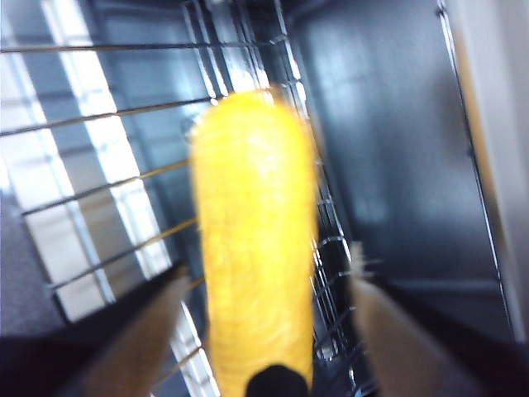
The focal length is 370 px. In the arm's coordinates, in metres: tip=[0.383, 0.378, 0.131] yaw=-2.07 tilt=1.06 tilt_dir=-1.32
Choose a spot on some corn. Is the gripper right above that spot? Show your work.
Corn: pixel (257, 249)
Going straight down, the gripper lands at: (270, 269)
Offset right in the picture ≈ -0.007 m
Offset up in the picture ≈ 0.007 m
Picture right, in the arm's axes = (cos(yaw), sin(yaw)) = (cos(-2.07), sin(-2.07)) = (-0.479, -0.878)
Picture up, in the arm's axes = (-sin(yaw), cos(yaw)) = (0.878, -0.479)
Move = offset right · picture right + offset up · picture up = -0.007 · (-0.479, -0.878) + 0.007 · (0.878, -0.479) = (0.009, 0.003) m
Goal = tip + move = (0.383, 0.378) + (0.009, 0.003) = (0.392, 0.381) m
Length of the move = √(0.009² + 0.003²) = 0.009 m
Lined up (within 0.02 m)? 0.009 < 0.02, so yes
